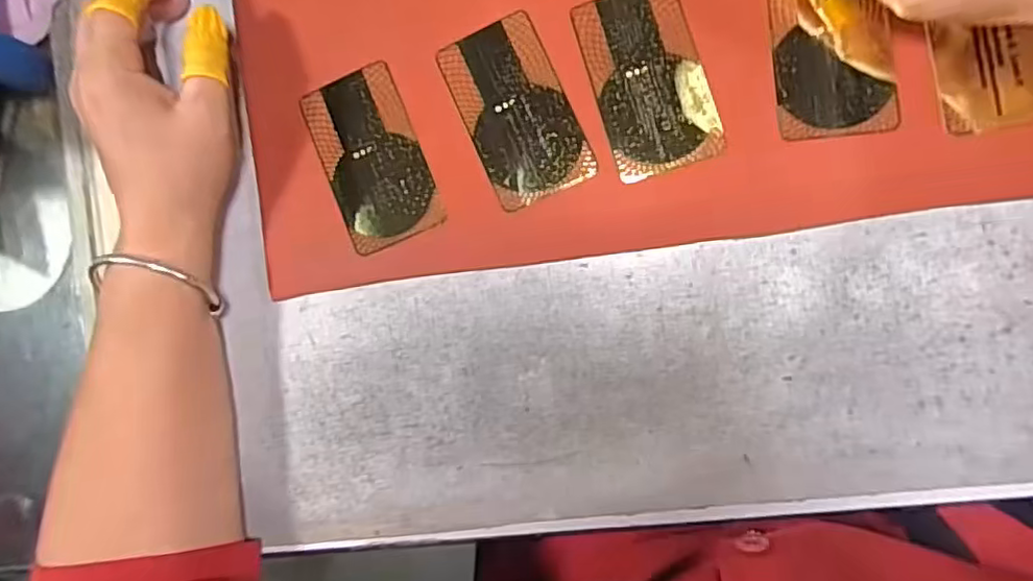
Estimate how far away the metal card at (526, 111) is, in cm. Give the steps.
Endpoints: (479, 28), (554, 194)
Real span ~ 8.5 cm
Apparent span = sqrt((554 - 479)**2 + (194 - 28)**2) = 182 px
Focal length ~ 650 px
Distance from the camera = focal length * real span / apparent span = 650 * 8.5 / 182 = 30.4 cm
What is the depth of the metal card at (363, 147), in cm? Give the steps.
Endpoints: (339, 78), (404, 241)
Real span ~ 8.5 cm
Apparent span = sqrt((404 - 339)**2 + (241 - 78)**2) = 175 px
Distance from the camera = focal length * real span / apparent span = 650 * 8.5 / 175 = 31.6 cm
